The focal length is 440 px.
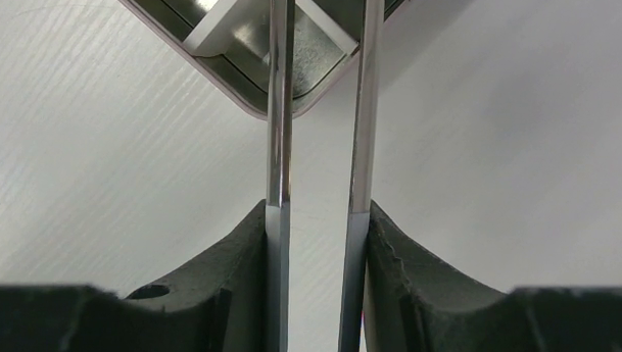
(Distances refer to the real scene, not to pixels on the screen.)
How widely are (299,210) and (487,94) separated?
0.375 feet

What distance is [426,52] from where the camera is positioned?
0.694ft

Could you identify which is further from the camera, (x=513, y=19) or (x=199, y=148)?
(x=199, y=148)

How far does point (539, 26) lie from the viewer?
206 millimetres

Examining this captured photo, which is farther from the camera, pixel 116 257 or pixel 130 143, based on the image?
pixel 116 257

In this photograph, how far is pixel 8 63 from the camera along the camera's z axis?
0.220 metres

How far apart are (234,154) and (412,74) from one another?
0.099m

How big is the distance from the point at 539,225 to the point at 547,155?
0.040m

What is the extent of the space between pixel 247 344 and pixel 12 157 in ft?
0.695

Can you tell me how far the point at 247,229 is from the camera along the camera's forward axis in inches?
4.47

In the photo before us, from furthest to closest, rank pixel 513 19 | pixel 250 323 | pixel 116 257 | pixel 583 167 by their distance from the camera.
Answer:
pixel 116 257 > pixel 583 167 > pixel 513 19 > pixel 250 323

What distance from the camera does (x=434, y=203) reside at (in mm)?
238

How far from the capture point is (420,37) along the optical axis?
0.209 meters

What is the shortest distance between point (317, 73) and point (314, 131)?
2.9 centimetres

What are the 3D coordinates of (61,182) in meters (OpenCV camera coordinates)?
(-0.134, 0.003, 0.241)

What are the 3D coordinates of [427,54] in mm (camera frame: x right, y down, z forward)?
(57, -59, 212)

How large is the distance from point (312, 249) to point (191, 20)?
0.135 m

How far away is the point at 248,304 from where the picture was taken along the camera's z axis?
90 mm

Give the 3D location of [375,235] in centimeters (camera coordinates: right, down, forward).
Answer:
(1.6, 1.4, 10.9)

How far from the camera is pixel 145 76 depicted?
0.220 m

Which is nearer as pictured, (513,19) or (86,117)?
(513,19)

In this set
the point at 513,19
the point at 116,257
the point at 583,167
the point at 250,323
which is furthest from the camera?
the point at 116,257

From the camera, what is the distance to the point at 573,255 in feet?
0.804
